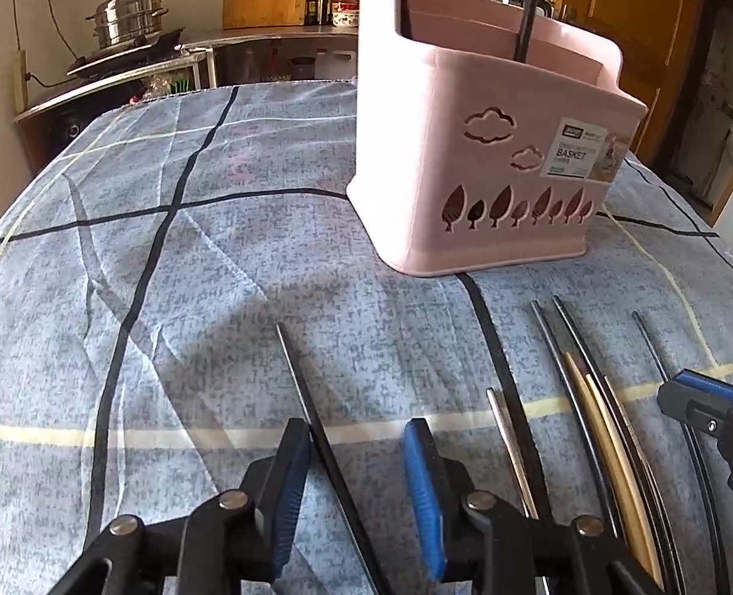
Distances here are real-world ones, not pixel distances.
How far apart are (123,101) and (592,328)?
1.366 meters

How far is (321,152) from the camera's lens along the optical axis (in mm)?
259

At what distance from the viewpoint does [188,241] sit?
0.185 meters

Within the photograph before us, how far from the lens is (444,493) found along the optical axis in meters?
0.078

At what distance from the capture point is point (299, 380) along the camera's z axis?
133mm

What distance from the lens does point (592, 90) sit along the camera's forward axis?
126mm

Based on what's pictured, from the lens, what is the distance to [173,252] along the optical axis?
0.178 meters

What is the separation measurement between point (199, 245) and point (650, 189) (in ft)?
1.470

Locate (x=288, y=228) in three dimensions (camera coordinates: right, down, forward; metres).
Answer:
(-0.042, -0.038, 0.197)

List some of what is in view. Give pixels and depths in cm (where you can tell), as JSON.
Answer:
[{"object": "steel pot", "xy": [128, 17]}, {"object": "pink divided basket", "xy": [481, 173], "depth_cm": 15.2}, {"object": "black chopstick", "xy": [299, 377], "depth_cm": 13.4}, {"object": "cloth-covered table", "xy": [178, 281], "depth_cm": 16.4}]

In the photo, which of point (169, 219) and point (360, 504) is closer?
point (360, 504)

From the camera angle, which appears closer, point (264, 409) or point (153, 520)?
point (153, 520)

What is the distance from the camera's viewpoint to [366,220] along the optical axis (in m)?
0.203

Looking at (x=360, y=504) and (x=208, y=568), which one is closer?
(x=208, y=568)

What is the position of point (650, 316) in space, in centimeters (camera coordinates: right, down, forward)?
(17.1, 0.7, 17.6)

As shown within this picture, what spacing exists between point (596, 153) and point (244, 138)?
0.846 feet

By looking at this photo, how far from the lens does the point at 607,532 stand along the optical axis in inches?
2.27

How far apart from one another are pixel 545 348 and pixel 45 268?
28.3 cm
